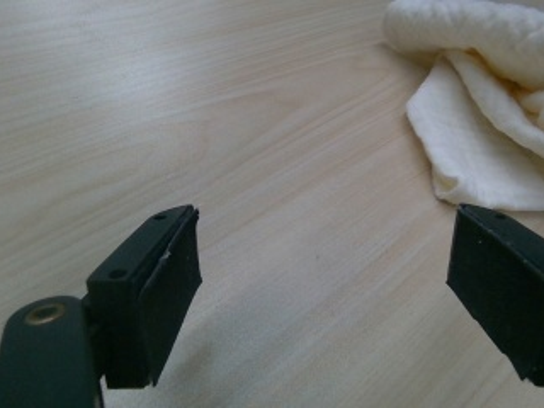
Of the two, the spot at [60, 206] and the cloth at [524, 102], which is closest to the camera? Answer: The spot at [60, 206].
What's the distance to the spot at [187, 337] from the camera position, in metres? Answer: It's about 0.13 metres away.
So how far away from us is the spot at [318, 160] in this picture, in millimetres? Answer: Approximately 190 millimetres.
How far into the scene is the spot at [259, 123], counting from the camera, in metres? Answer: Somewhere near 0.20 metres.
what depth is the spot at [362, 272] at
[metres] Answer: It's roughly 0.16 metres from the lens.
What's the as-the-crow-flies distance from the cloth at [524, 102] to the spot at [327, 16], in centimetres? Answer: 16 centimetres
